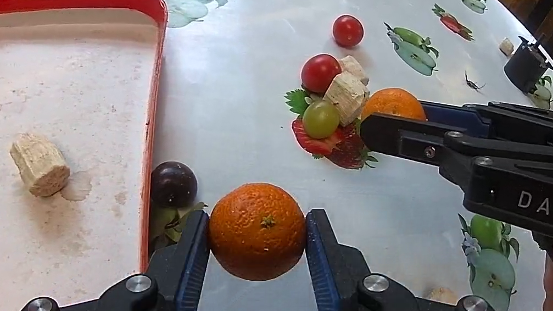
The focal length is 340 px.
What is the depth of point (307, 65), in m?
0.261
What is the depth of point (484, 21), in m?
0.517
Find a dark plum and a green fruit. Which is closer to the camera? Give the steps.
Dark plum: pixel (173, 182), depth ≈ 17.7 cm
Green fruit: pixel (320, 117), depth ≈ 23.3 cm
Depths: 17.7 < 23.3
Closer to the camera: dark plum
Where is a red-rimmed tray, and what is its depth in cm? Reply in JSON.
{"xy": [63, 67], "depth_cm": 23.3}
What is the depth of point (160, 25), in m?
0.264
